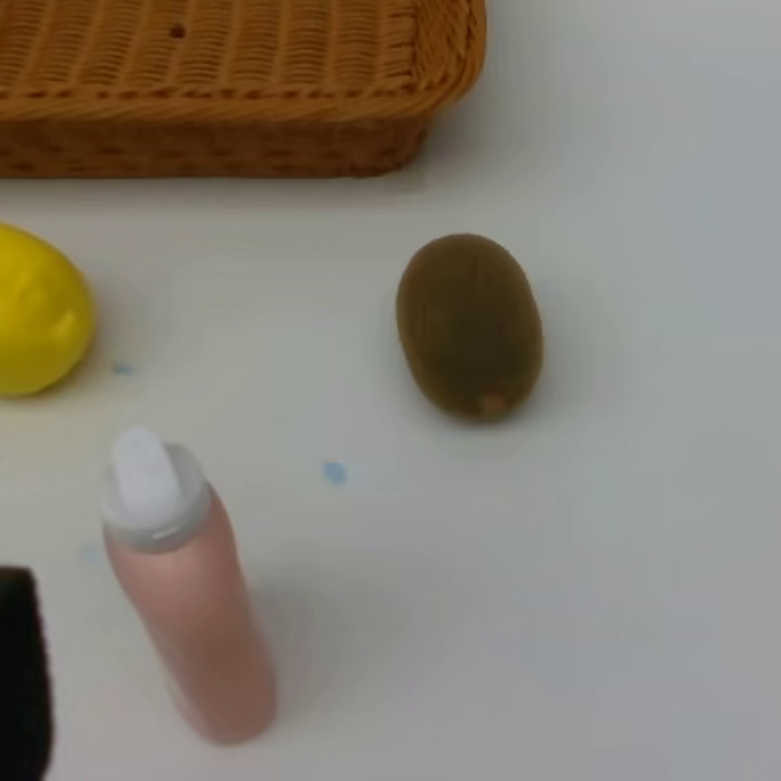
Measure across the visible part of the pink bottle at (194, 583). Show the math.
Actual span: about 2.9 cm
Endpoints: (133, 603), (241, 568)
Span in the image = sqrt((241 - 133)^2 + (603 - 568)^2) = 114 px
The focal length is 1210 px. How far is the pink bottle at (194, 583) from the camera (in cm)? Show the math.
Depth = focal length * actual span / span in the image = 1210 * 2.9 / 114 = 30.8 cm
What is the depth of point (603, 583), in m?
0.431
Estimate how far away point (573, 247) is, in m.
0.539
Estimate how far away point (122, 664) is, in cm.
40.1
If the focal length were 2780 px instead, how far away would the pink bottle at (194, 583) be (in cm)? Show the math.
Depth = focal length * actual span / span in the image = 2780 * 2.9 / 114 = 70.7 cm
